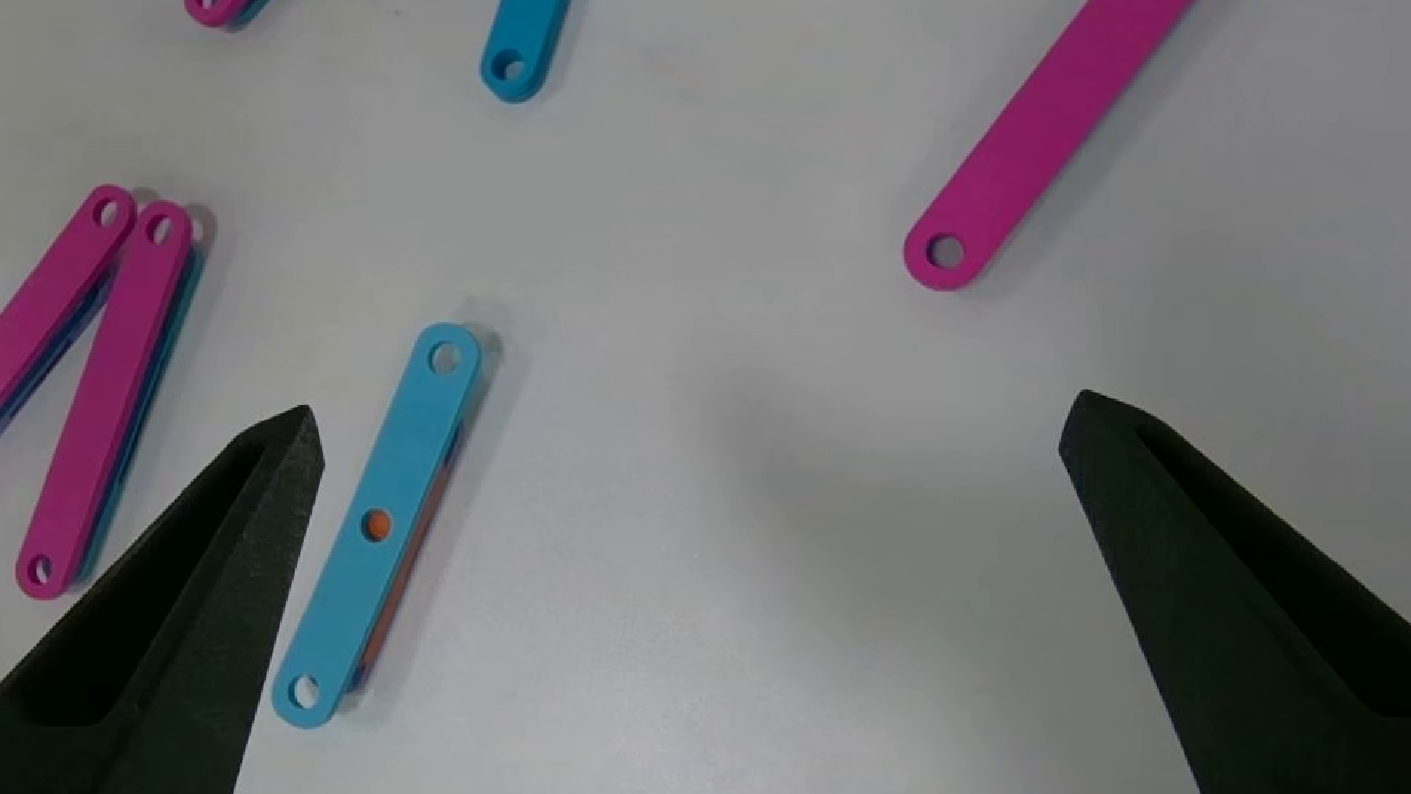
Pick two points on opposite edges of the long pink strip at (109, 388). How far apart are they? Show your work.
Real span ≈ 12.8 cm
Edge pixels: (39, 597), (173, 203)
Span in the image = √((173 − 39)² + (597 − 203)²) = 416 px
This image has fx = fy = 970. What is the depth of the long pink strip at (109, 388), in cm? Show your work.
Depth = focal length × real span ÷ span in the image = 970 × 12.8 ÷ 416 = 29.8 cm
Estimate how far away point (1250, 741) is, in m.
0.088
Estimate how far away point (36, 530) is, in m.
0.298
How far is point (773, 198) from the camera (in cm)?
26.1
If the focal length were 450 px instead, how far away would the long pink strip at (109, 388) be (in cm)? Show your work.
Depth = focal length × real span ÷ span in the image = 450 × 12.8 ÷ 416 = 13.8 cm
